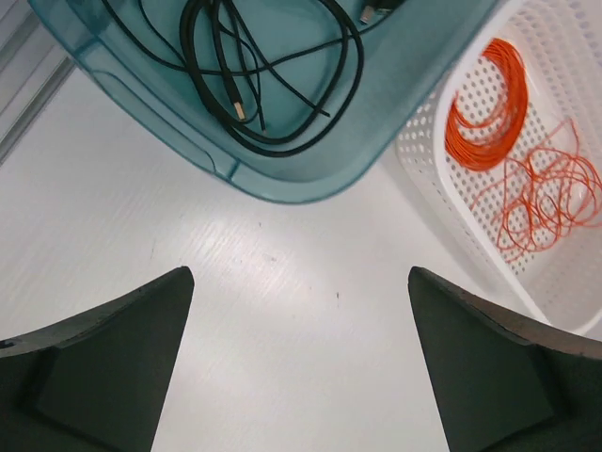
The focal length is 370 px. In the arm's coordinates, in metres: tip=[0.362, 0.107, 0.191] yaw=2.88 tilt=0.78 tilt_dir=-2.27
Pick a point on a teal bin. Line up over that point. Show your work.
Teal bin: at (410, 51)
Going straight down, the gripper lands at: (218, 213)
Gap right in the picture ~ 0.159 m
Gap up in the picture ~ 0.135 m
Picture right, in the arm's axes = (cos(yaw), sin(yaw)) = (cos(2.88), sin(2.88)) = (-0.966, 0.259)
Picture up, in the arm's axes = (-sin(yaw), cos(yaw)) = (-0.259, -0.966)
Move = gap right * picture right + gap up * picture up = 0.159 * (-0.966, 0.259) + 0.135 * (-0.259, -0.966) = (-0.189, -0.089) m
Target = tip + move = (0.362, 0.107) + (-0.189, -0.089) = (0.173, 0.018) m
Distance to move = sqrt((-0.189)**2 + (-0.089)**2) = 0.209 m
Lined up before the move (within 0.02 m)? 0.209 >= 0.02, so no
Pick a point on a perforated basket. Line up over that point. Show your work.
Perforated basket: at (555, 33)
Going straight down, the gripper lands at: (218, 213)
Gap right in the picture ~ 0.337 m
Gap up in the picture ~ 0.170 m
Picture right, in the arm's axes = (cos(yaw), sin(yaw)) = (cos(2.88), sin(2.88)) = (-0.966, 0.259)
Picture up, in the arm's axes = (-sin(yaw), cos(yaw)) = (-0.259, -0.966)
Move = gap right * picture right + gap up * picture up = 0.337 * (-0.966, 0.259) + 0.170 * (-0.259, -0.966) = (-0.370, -0.077) m
Target = tip + move = (0.362, 0.107) + (-0.370, -0.077) = (-0.008, 0.030) m
Distance to move = sqrt((-0.370)**2 + (-0.077)**2) = 0.378 m
Lined up before the move (within 0.02 m)? 0.378 >= 0.02, so no
